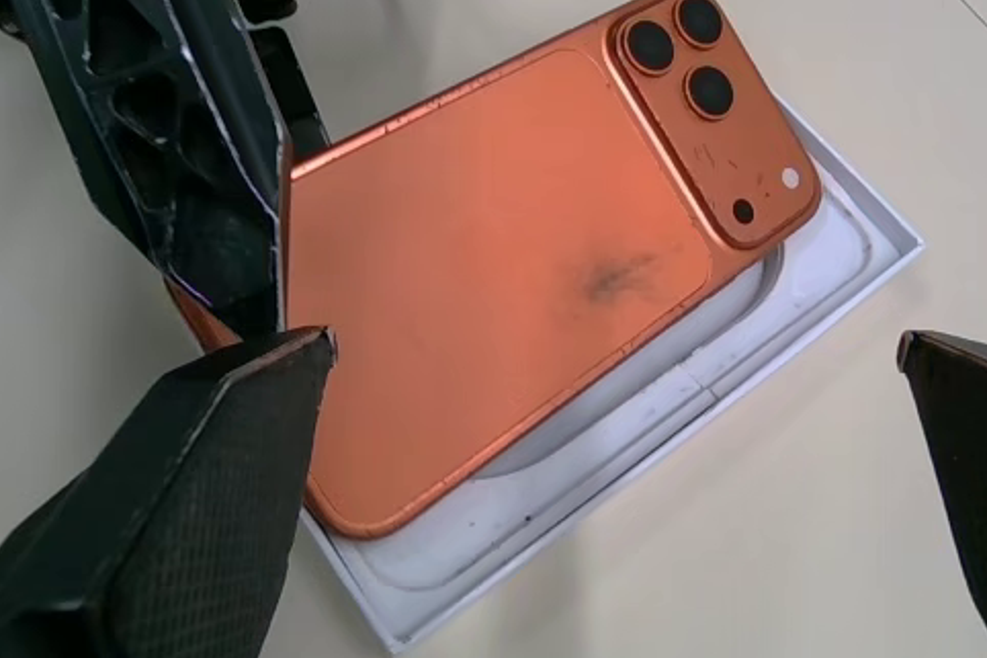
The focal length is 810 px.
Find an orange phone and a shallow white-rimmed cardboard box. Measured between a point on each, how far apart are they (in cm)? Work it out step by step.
Orange phone: pixel (502, 238), depth ≈ 18.8 cm
Shallow white-rimmed cardboard box: pixel (412, 579), depth ≈ 18.6 cm
Gap in the image plane ≈ 8.1 cm
Depth gap = 18.8 - 18.6 = 0.2 cm
Straight-line distance = √(gap in the image plane² + depth gap²) = √(8.1² + 0.2²) = 8.1 cm
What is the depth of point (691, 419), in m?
0.214
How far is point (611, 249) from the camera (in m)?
0.197
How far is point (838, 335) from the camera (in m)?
0.237
